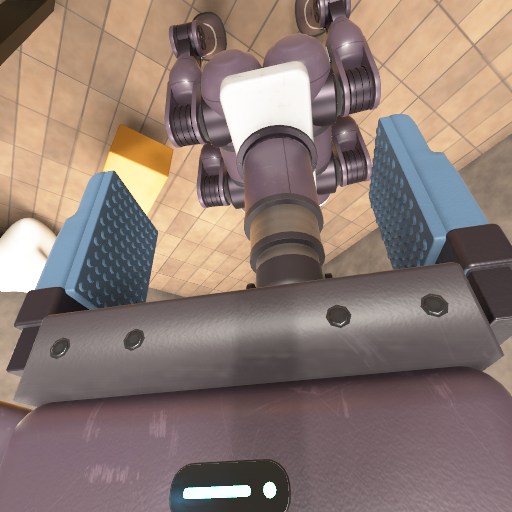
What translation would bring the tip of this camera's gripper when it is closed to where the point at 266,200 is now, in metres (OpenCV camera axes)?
(0.022, -0.076, 0.476)

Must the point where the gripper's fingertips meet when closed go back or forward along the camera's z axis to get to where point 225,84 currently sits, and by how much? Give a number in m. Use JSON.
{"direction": "forward", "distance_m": 0.518}

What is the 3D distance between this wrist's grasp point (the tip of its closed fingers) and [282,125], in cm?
63.7

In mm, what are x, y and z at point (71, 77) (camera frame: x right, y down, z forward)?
(-681, -659, 1182)

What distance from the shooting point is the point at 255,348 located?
2.46 inches

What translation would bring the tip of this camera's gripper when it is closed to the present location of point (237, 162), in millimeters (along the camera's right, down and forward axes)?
(-42, -198, 648)

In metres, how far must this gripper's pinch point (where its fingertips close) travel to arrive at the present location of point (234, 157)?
0.735

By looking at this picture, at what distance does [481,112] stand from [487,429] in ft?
5.578

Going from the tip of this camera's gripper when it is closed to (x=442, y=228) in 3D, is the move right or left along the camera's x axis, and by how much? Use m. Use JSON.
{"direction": "right", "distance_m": 0.048}

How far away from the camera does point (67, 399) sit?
0.067m

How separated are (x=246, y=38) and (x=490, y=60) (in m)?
0.898

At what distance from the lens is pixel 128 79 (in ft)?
3.916

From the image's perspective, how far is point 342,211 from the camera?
5.896ft

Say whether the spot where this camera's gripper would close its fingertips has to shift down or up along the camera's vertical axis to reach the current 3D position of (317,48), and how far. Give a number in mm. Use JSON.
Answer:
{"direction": "up", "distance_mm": 401}

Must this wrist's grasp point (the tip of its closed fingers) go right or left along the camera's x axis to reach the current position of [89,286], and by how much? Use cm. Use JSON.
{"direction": "left", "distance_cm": 4.8}

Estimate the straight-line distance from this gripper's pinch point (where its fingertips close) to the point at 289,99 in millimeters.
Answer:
615

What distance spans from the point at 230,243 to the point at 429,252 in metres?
1.932

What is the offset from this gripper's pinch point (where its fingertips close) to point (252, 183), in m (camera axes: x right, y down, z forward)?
(-0.005, -0.122, 0.538)

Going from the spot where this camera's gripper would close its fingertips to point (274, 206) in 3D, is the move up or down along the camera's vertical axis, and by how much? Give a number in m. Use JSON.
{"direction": "up", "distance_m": 0.065}

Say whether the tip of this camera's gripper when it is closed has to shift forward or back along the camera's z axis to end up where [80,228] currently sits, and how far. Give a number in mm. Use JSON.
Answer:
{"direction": "back", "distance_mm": 25}
